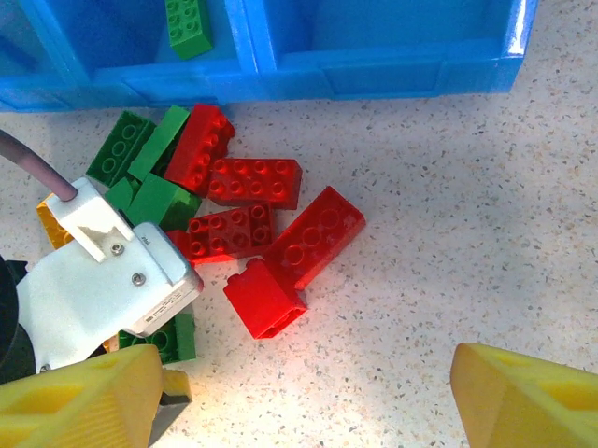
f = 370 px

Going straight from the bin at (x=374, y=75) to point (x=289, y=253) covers 4.9 in.
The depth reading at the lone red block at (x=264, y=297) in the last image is 8.7 in.
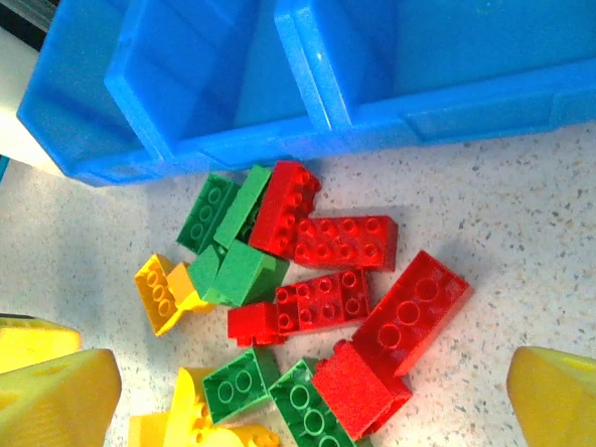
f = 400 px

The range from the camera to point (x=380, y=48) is 10.3 in.
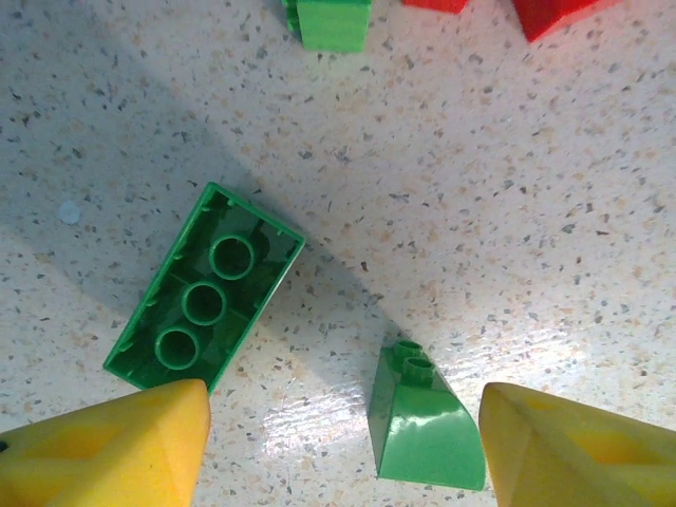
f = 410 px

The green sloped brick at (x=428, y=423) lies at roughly 4.5 in from the camera.
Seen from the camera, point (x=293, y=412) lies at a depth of 5.8 in.
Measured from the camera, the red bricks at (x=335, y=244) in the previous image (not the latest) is 9.8 in away.
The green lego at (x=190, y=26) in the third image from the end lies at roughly 12.2 in from the camera.
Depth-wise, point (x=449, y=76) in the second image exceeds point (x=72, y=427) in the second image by 7.2 in.
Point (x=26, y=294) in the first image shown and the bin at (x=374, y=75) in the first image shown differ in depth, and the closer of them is point (x=26, y=294) in the first image shown.
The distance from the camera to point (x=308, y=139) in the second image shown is 9.7 in.
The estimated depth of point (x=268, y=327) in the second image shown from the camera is 9.7 in.
